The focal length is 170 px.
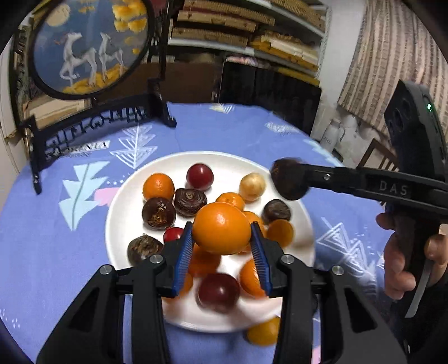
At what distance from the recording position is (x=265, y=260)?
78mm

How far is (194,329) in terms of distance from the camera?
0.337 feet

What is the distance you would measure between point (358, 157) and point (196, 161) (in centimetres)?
149.1

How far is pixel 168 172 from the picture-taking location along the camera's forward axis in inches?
10.06

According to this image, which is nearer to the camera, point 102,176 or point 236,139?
point 102,176

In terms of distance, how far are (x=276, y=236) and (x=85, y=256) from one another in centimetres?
23.8

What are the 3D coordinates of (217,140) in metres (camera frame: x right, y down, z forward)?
(-0.012, -0.107, 0.410)

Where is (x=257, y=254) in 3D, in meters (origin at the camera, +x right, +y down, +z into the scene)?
(0.021, 0.041, 0.094)

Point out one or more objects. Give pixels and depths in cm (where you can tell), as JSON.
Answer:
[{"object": "plate", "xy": [125, 213], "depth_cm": 18.7}, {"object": "counter", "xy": [55, 246]}]

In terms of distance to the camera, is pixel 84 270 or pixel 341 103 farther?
pixel 341 103

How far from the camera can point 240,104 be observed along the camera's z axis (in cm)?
116.0

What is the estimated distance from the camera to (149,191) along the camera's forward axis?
0.194m

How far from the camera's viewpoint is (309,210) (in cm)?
27.9

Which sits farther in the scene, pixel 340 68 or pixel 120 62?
pixel 340 68

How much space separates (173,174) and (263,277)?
0.716ft

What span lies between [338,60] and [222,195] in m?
1.817

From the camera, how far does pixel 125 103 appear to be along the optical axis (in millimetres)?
350

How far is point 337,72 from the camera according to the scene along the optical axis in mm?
1089
